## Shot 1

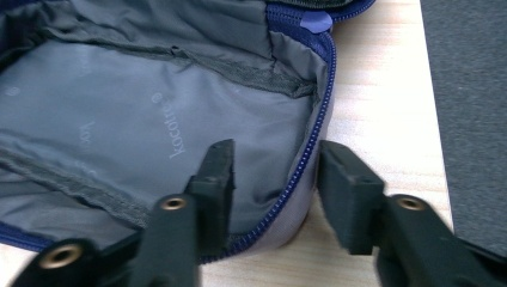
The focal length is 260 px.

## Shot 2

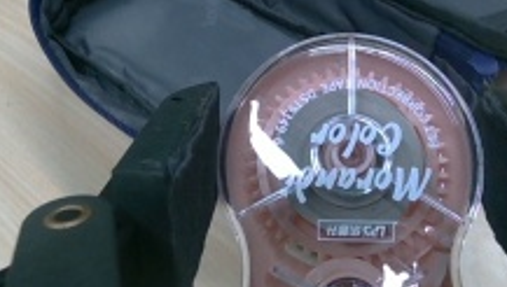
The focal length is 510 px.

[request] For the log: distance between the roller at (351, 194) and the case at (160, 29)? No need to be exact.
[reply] approximately 22 cm
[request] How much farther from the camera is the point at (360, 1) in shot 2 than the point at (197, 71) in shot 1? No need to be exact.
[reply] 10 cm
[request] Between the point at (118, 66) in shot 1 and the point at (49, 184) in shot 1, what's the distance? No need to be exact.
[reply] approximately 8 cm
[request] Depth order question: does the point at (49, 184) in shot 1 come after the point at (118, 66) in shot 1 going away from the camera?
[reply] no
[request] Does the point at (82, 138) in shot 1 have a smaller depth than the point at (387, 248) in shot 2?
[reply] no
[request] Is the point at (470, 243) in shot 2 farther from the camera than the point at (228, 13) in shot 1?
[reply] yes
